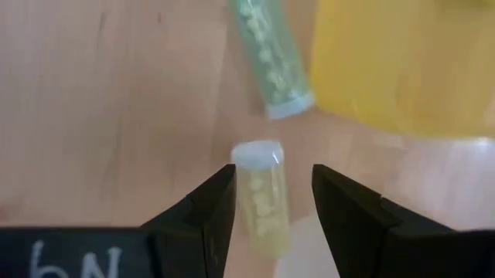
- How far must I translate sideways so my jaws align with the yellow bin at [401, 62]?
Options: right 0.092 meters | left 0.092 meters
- right 0.092 meters
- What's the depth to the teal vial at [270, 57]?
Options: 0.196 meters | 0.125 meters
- 0.125 meters
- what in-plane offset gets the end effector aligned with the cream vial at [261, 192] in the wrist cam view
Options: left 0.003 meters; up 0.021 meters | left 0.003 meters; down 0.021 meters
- left 0.003 meters; down 0.021 meters
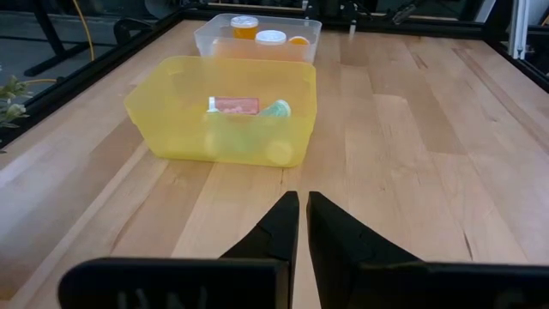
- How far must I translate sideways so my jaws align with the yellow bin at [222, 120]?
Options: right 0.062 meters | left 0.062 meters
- left 0.062 meters
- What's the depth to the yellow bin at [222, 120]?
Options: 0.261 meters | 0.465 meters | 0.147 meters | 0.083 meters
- 0.261 meters
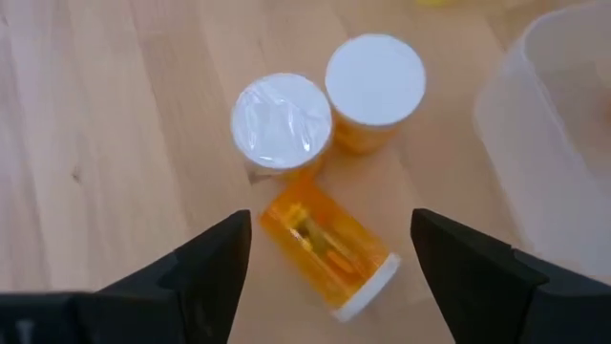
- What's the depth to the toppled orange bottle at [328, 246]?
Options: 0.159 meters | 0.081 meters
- 0.159 meters
